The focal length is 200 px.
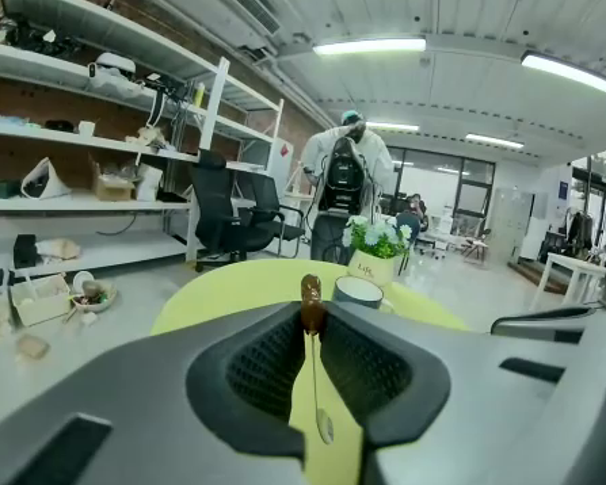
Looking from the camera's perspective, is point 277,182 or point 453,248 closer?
point 277,182

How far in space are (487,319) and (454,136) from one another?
4.296 m

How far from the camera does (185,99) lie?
135.7 centimetres

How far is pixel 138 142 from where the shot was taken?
4.123ft

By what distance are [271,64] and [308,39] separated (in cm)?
93.6

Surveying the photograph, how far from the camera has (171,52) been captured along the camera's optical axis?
110.0cm

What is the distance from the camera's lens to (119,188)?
1.234 meters

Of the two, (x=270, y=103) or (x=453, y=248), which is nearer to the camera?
(x=270, y=103)

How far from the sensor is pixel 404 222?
2.994 meters

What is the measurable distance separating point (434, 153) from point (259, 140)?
4397 mm

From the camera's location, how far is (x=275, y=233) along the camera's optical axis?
2129 mm

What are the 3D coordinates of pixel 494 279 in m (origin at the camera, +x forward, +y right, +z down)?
(3.182, 3.685, 0.895)

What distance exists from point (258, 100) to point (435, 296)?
3.480 meters

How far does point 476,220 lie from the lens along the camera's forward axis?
4.375 metres

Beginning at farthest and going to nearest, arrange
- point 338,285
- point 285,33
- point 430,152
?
point 430,152, point 285,33, point 338,285

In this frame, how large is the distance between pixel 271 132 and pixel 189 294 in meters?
3.168

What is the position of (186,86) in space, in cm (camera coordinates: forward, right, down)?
(172.5, -135.7, -170.7)

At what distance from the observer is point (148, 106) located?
55.16 inches

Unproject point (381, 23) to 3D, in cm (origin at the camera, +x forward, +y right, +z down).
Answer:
(144.9, 91.4, -247.3)

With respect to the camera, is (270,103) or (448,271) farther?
(448,271)

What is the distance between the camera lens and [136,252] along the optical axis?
156.4 cm

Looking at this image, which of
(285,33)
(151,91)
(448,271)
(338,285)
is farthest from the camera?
(448,271)

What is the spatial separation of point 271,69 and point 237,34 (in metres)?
0.874
